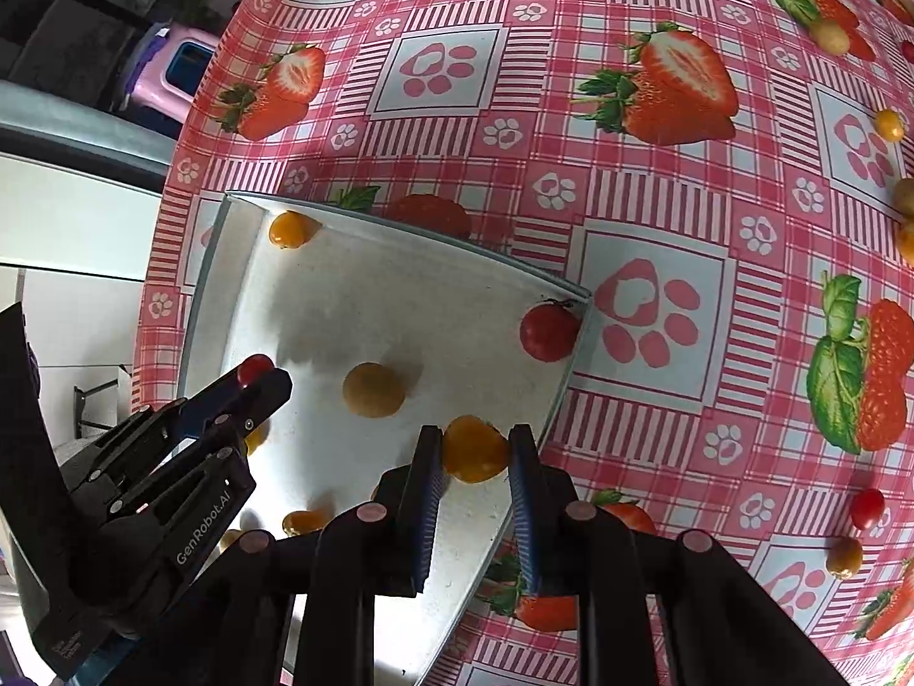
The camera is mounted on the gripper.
[request] Find the depth of the white tray. Roughly is fine. Spell it out.
[reply] Eighteen centimetres
[request] distance from camera to the red cherry tomato at (x=547, y=332)? Roughly is fine. Spell it out.
[reply] Fifteen centimetres
[request] how wide is the red cherry tomato at (x=547, y=332), more than 1 centimetre?
[reply] Yes
